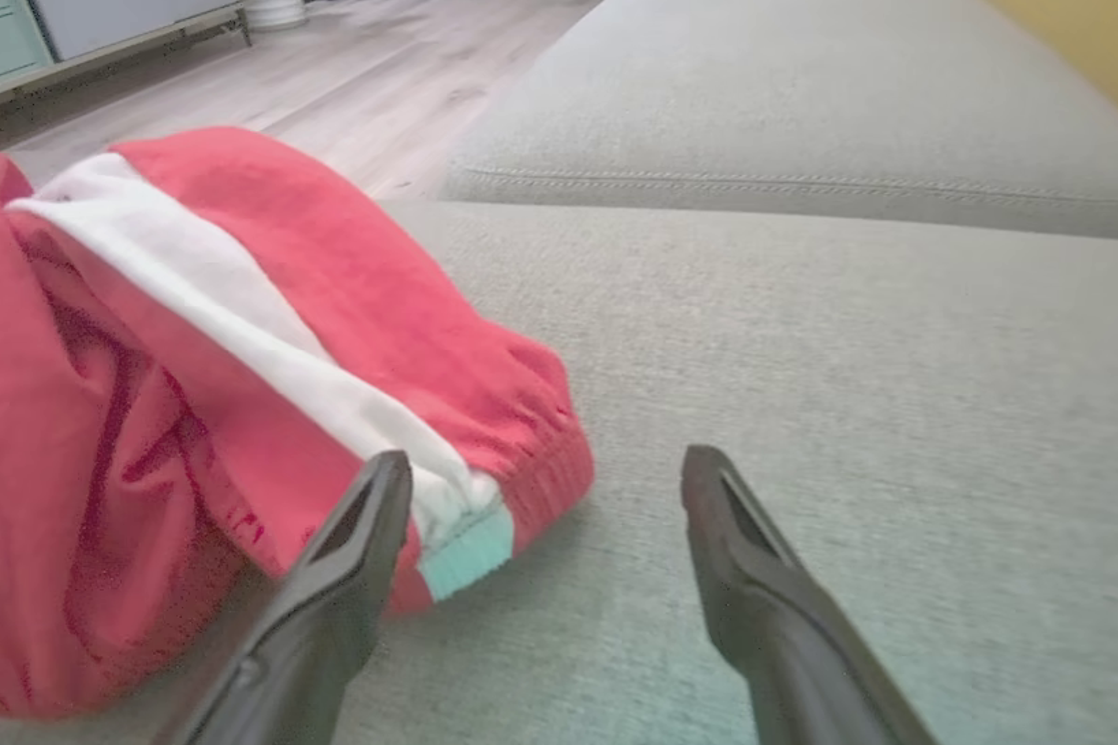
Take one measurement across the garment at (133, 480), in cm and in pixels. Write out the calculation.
Physical size ≈ 11.6 cm
Endpoints: (100, 153), (153, 670)
Apparent size = √((153 - 100)² + (670 - 153)²) = 520 px
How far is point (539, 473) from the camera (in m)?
0.150
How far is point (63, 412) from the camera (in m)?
0.124
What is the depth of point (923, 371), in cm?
21.2
